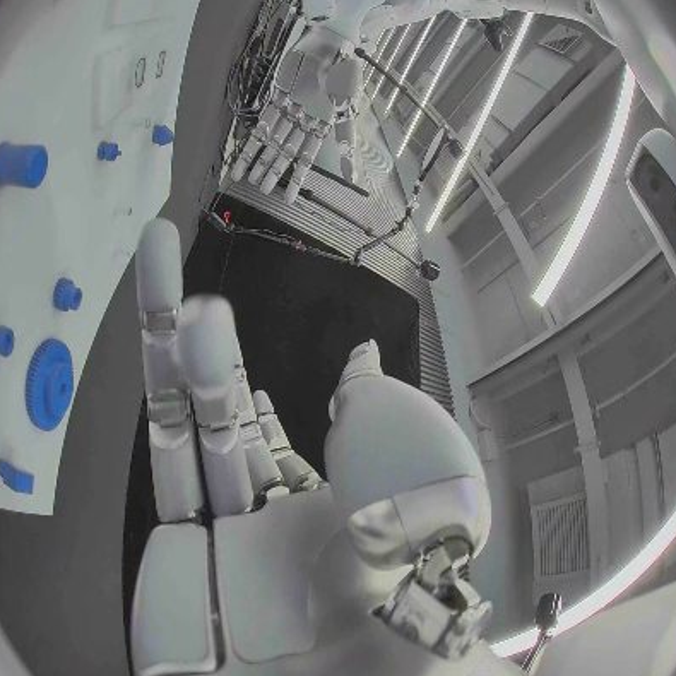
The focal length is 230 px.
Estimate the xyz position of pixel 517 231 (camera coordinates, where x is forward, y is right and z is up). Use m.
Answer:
(1.921, 1.891, 0.916)

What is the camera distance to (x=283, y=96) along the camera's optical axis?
0.247 meters

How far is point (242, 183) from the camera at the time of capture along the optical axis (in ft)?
3.717

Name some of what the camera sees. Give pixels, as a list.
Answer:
- gear (52, 382)
- cylinder (17, 165)

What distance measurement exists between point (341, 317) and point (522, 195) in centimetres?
300.7

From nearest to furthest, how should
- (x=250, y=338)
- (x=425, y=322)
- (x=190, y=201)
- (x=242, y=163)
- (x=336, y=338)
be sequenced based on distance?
(x=242, y=163) → (x=190, y=201) → (x=250, y=338) → (x=336, y=338) → (x=425, y=322)

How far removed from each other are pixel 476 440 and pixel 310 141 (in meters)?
2.173

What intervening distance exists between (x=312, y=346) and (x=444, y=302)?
176.7 cm

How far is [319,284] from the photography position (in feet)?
3.709

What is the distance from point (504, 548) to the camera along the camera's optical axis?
1503 millimetres

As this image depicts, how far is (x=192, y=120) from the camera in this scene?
27.5 cm

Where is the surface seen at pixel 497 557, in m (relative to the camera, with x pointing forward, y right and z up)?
(1.424, 1.461, -1.566)

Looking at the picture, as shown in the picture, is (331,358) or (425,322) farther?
(425,322)

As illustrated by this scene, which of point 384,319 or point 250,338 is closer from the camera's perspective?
point 250,338

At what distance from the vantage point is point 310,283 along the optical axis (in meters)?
1.104

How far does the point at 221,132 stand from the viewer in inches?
18.50

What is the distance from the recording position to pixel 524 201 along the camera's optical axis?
7.379ft

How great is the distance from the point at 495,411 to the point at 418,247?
1656 mm
